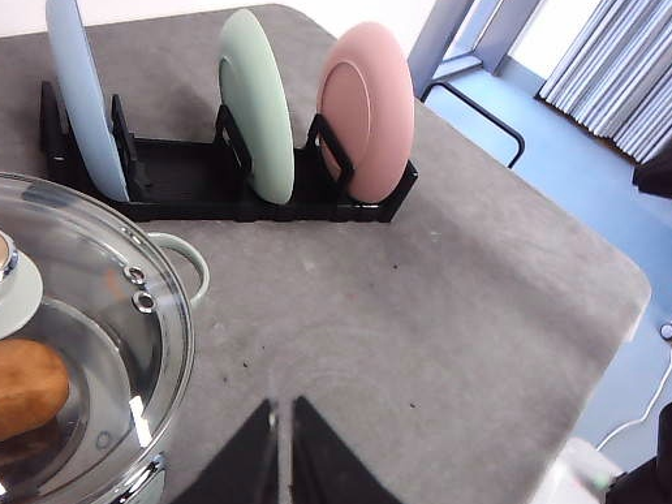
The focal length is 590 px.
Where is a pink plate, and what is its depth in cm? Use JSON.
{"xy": [366, 90], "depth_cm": 62.9}
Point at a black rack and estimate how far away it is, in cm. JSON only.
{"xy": [177, 179], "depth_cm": 67.7}
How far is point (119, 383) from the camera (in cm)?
44.4
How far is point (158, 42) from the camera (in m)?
0.883
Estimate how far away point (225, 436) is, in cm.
48.5
